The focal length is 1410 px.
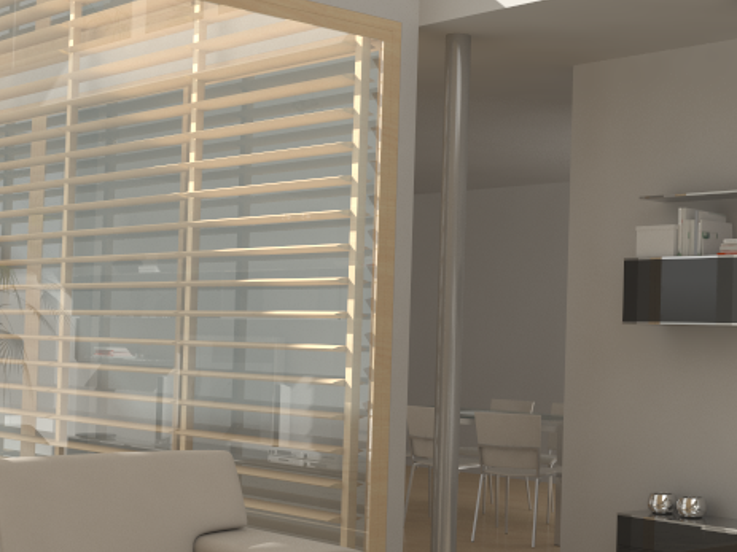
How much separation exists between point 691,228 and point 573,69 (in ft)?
4.48

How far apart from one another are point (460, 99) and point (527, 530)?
3.69 m

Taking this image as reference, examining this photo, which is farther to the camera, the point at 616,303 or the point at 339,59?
the point at 616,303

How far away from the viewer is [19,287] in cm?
538

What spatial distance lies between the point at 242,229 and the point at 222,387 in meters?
0.66

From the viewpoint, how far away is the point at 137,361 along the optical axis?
5670 millimetres

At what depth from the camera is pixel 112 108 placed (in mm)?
5625

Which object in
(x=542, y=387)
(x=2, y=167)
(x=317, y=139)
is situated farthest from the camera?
(x=542, y=387)

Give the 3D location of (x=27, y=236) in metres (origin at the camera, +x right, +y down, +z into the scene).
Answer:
(-1.25, -0.14, 5.40)

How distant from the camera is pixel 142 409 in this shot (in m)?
5.68

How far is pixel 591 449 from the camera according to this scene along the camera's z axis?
7068 mm

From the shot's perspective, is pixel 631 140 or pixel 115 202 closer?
pixel 115 202

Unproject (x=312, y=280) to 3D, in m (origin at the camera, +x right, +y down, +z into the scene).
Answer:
(-0.24, 0.02, 6.20)

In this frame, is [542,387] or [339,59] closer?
[339,59]

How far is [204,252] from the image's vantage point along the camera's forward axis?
587 cm

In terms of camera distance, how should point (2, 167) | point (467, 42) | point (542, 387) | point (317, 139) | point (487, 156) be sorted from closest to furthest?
point (2, 167)
point (317, 139)
point (467, 42)
point (487, 156)
point (542, 387)

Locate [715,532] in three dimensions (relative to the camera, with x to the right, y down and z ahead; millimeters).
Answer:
(1522, 1128, 6063)

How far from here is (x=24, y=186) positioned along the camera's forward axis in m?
5.40

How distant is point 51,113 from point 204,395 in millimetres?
1266

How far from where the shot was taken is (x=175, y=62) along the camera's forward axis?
5803 millimetres

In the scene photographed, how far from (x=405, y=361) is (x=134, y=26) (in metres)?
1.92

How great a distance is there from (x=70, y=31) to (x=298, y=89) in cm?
105

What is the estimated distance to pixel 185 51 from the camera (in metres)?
5.83
